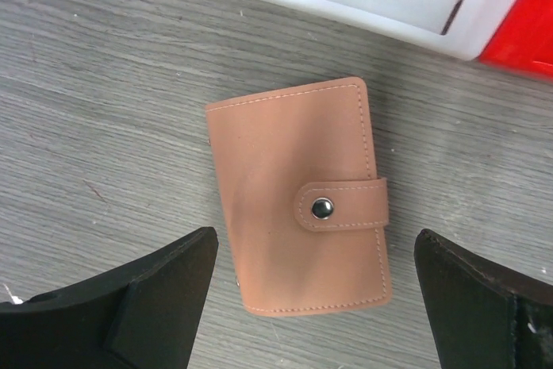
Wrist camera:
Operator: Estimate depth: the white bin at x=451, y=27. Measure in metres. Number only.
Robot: 0.12
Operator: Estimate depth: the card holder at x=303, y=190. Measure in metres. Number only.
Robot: 0.15
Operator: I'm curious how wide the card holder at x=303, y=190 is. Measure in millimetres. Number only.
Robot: 75
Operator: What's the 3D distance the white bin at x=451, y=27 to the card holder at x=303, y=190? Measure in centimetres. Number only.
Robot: 8
